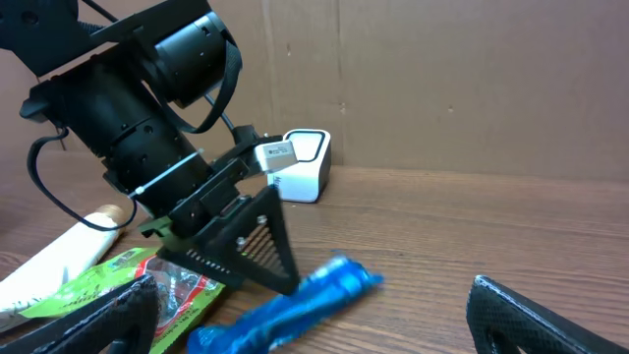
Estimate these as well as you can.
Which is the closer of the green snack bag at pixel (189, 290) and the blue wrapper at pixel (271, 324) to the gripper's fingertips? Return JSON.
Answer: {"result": "blue wrapper"}
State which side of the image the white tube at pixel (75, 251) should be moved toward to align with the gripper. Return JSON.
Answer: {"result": "right"}
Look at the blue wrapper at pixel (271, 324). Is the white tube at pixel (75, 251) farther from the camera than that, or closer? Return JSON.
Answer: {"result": "farther"}
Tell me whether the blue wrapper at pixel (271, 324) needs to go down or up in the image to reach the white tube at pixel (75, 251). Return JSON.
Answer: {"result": "up"}
